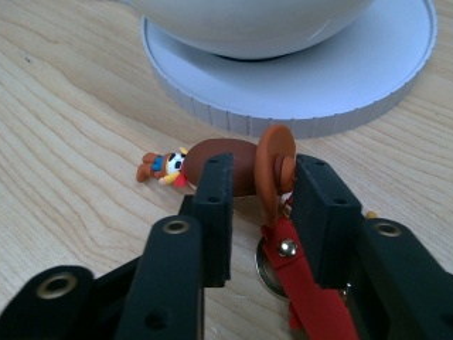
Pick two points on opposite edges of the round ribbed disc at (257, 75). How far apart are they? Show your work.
Real size ≈ 13.5 cm
Edge pixels: (160, 84), (424, 62)
Apparent size = √((424 − 160)² + (84 − 62)²) = 265 px
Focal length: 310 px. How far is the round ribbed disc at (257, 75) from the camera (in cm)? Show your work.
Distance = focal length × real size ÷ apparent size = 310 × 13.5 ÷ 265 = 15.8 cm
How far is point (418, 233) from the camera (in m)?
0.126
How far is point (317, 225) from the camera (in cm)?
7.7
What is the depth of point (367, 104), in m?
0.143
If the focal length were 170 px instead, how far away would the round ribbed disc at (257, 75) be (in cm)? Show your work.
Distance = focal length × real size ÷ apparent size = 170 × 13.5 ÷ 265 = 8.7 cm
